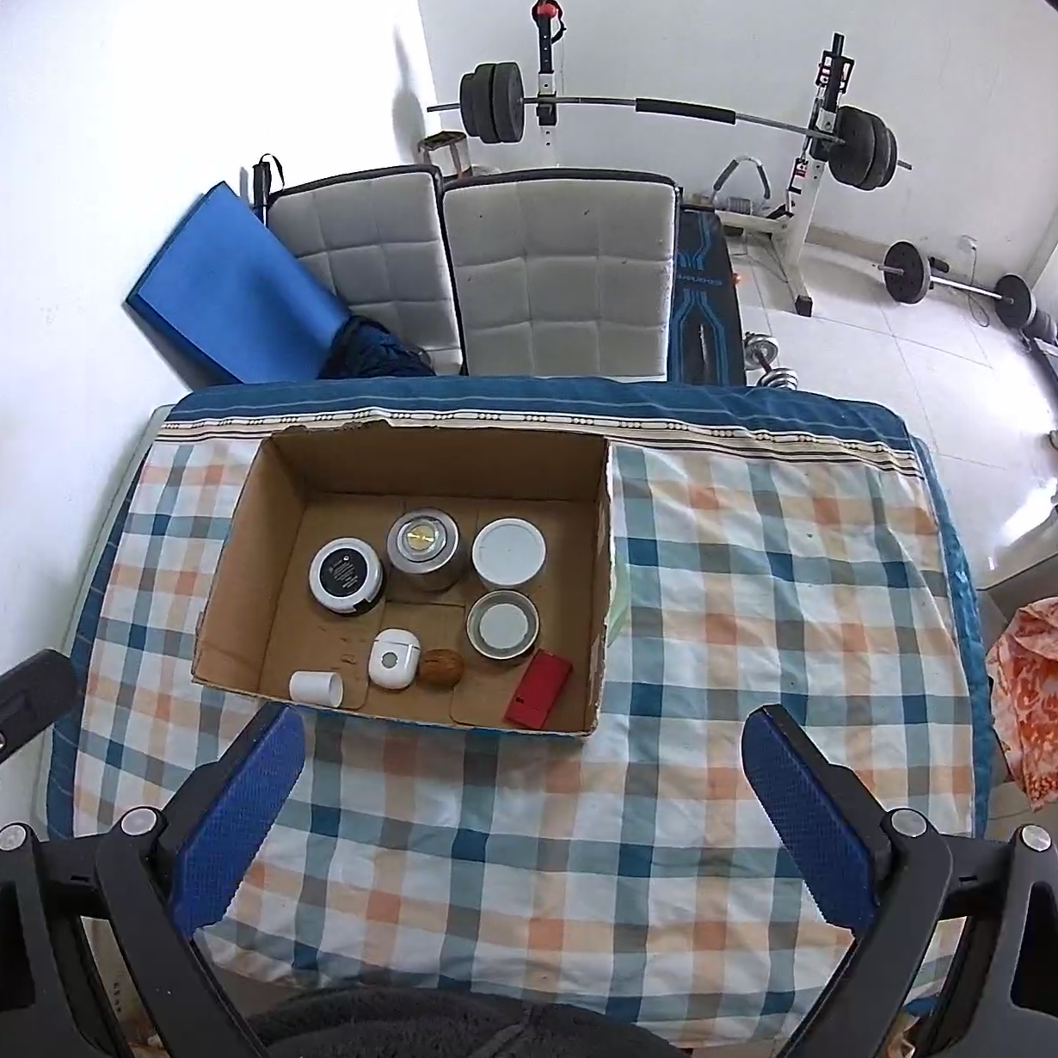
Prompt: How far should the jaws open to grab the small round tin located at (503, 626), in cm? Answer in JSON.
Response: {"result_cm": 6.6}

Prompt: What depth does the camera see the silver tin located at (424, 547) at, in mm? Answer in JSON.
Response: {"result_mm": 476}

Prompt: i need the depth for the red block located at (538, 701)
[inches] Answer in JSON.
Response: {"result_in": 17.7}

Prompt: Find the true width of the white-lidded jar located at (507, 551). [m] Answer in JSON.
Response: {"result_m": 0.069}

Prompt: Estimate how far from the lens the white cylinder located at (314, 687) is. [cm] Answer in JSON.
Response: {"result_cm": 44.4}

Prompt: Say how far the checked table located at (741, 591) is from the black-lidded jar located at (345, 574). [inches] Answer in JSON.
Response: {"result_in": 15.2}

